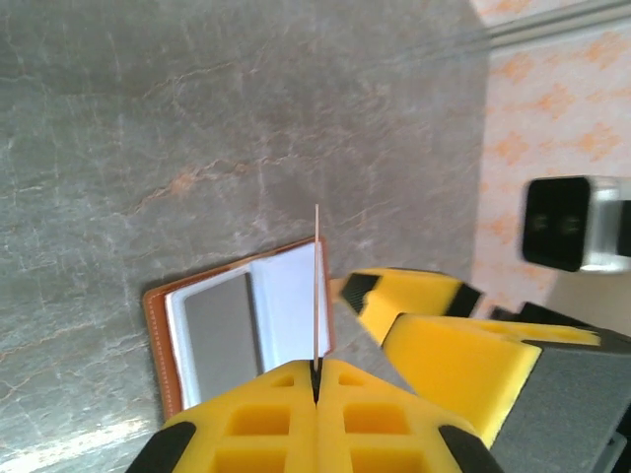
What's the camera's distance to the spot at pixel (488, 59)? approximately 65.6 cm
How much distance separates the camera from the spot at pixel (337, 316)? approximately 35.2 cm
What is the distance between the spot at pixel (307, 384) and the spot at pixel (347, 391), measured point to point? approximately 0.8 cm
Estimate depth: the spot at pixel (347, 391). approximately 7.4 cm
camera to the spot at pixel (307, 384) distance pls approximately 7.7 cm
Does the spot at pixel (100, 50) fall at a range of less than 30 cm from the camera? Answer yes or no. yes
